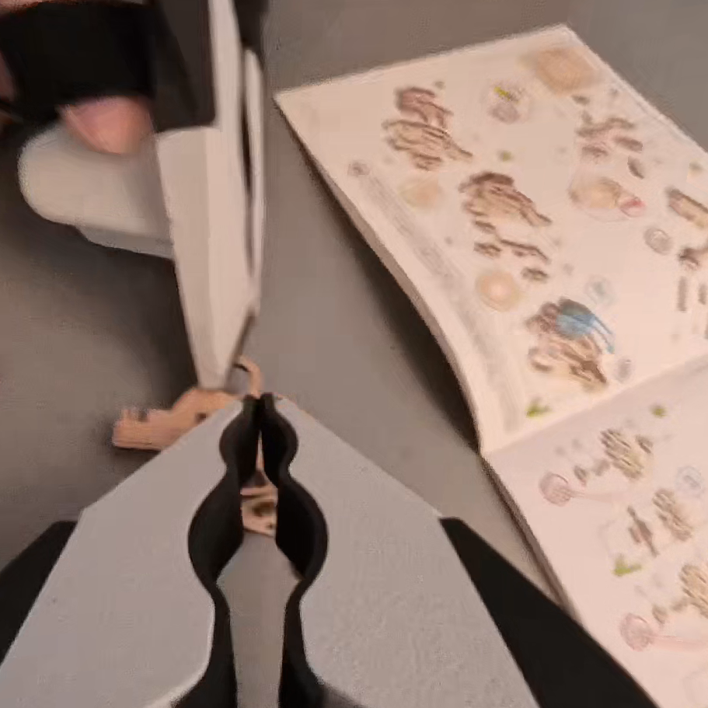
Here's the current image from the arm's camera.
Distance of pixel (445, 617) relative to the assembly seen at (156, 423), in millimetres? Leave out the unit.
113
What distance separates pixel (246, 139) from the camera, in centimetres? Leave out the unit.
19.0
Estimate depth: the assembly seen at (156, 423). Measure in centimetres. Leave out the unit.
16.8
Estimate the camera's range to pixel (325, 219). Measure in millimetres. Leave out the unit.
229
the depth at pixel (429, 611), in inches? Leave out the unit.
3.1
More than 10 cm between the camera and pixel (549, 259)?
yes
